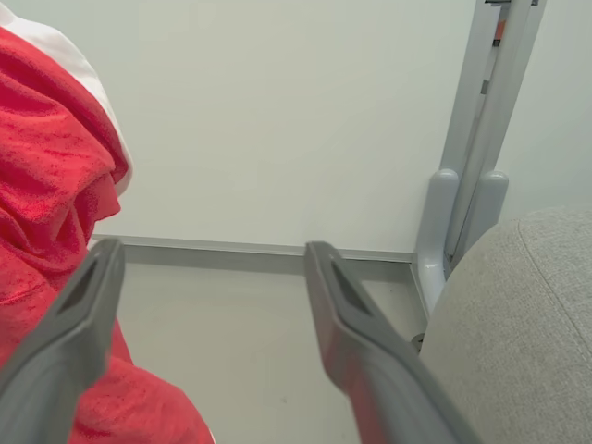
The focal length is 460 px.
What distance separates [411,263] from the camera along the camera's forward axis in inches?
31.26

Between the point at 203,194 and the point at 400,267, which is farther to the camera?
the point at 400,267

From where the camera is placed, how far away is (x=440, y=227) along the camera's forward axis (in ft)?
2.40

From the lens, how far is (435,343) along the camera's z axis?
48.1cm

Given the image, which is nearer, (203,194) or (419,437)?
(419,437)

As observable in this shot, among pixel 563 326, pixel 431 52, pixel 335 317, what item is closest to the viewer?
pixel 335 317

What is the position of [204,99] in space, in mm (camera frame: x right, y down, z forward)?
(-130, -178, 643)

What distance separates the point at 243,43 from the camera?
603 millimetres

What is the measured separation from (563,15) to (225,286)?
59.5cm

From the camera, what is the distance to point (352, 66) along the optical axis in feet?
2.04

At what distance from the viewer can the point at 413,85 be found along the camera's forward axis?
0.64 metres

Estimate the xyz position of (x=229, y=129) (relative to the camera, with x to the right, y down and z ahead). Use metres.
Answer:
(-0.097, -0.137, 0.668)

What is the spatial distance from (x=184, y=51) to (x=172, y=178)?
201 mm

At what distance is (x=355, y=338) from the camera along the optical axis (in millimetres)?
86

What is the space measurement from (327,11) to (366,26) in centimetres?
5.2

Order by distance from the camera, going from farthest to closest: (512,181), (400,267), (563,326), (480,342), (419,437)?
(400,267)
(512,181)
(480,342)
(563,326)
(419,437)

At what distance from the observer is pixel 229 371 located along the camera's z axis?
2.105 feet

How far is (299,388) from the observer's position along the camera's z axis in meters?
0.63

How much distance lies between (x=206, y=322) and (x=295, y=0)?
0.48 m

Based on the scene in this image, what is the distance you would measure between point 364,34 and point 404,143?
16.3cm

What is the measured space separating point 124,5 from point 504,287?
0.55 metres

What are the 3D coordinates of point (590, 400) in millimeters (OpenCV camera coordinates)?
(160, 98, 283)

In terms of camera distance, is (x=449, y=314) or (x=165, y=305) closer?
(x=449, y=314)
